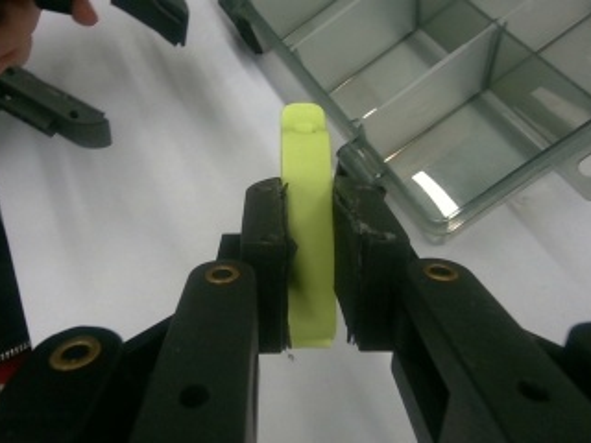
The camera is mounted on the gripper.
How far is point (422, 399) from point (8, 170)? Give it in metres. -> about 0.302 m
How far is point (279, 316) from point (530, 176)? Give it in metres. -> about 0.104 m
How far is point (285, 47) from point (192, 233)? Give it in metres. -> about 0.102 m
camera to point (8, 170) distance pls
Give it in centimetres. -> about 26.6 cm
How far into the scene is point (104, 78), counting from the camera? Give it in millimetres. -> about 263 mm
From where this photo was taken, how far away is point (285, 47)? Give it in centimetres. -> about 17.0 cm
